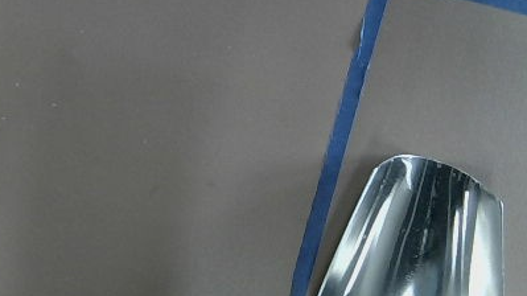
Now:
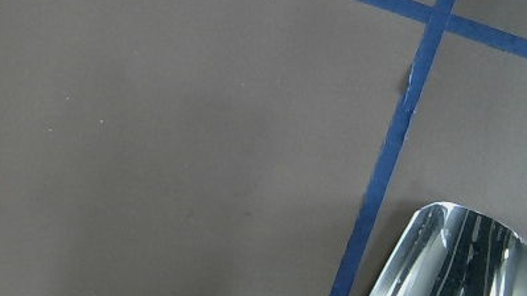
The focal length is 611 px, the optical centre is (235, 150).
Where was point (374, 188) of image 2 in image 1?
[334, 147]
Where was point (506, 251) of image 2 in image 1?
[466, 197]
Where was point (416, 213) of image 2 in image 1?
[376, 168]
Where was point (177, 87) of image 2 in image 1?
[128, 63]
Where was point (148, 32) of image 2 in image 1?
[92, 8]
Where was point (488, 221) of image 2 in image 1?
[447, 169]
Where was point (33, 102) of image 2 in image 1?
out of view
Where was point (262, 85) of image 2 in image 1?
[213, 53]
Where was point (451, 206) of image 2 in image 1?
[410, 158]
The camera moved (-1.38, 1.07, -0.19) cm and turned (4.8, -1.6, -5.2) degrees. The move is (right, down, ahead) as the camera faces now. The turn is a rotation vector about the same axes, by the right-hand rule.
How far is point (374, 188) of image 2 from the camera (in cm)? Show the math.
Match in image 1: (334, 147)
Lens distortion: small
With the camera's turn undone = (334, 147) rotated by (-4.8, 1.6, 5.2) degrees = (350, 208)
Parallax in x = 350 - 374 = -24 px
Pixels from centre = 350 - 235 = 115 px
Depth = (focal length × move right - pixels from centre × move ahead) / parallax = (611 × (-1.38) - 115 × (-0.19)) / (-24) = (-843.18 - (-21.85)) / (-24) = -821.33 / (-24) = 34.2 cm
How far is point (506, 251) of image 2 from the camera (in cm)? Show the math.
Match in image 1: (466, 197)
Lens distortion: small
With the camera's turn undone = (466, 197) rotated by (-4.8, 1.6, 5.2) degrees = (481, 272)
Parallax in x = 481 - 506 = -25 px
Pixels from centre = 481 - 235 = 246 px
Depth = (focal length × move right - pixels from centre × move ahead) / parallax = (611 × (-1.38) - 246 × (-0.19)) / (-25) = (-843.18 - (-46.74)) / (-25) = -796.44 / (-25) = 31.9 cm
